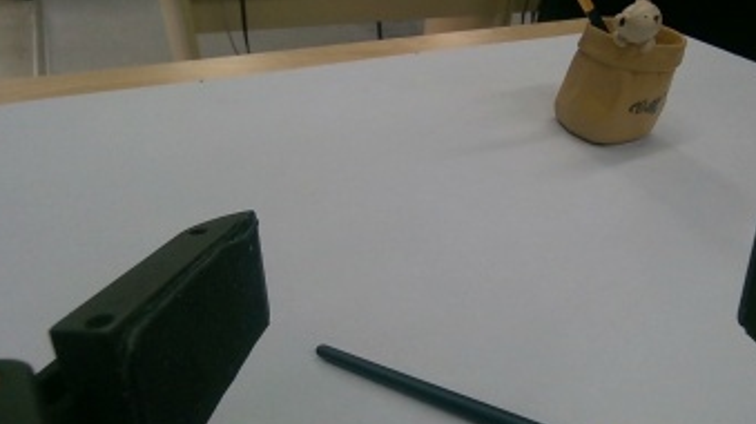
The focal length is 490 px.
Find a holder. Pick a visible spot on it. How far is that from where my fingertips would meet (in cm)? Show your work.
Where the fingertips would meet: pixel (495, 231), depth ≈ 11.2 cm
Holder: pixel (618, 81), depth ≈ 34.3 cm
Ahead = object depth − fingertip depth = 34.3 − 11.2 = 23.1 cm
Right of the fingertips ≈ 10.8 cm
Down from the fingertips ≈ -10.3 cm
Distance = √(ahead² + right² + down²) = √(23.1² + 10.8² + (-10.3)²) = 27.5 cm
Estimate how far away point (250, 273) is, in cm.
8.5
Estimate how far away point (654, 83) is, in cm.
34.9
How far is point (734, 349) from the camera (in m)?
0.226
